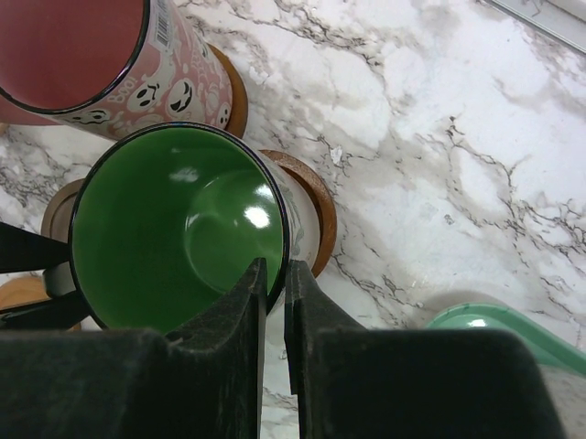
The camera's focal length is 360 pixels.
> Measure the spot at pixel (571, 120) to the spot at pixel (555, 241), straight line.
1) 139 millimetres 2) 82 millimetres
2
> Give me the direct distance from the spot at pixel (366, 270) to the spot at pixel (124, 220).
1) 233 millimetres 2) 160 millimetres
2
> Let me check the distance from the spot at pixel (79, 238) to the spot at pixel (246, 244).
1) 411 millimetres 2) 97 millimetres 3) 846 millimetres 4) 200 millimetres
2
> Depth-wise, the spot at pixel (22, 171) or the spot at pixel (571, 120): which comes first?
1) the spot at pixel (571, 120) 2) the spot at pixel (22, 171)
1
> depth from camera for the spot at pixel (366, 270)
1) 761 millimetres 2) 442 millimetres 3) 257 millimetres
3
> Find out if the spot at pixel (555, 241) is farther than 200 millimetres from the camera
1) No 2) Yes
2
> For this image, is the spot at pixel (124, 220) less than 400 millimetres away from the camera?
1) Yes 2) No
1
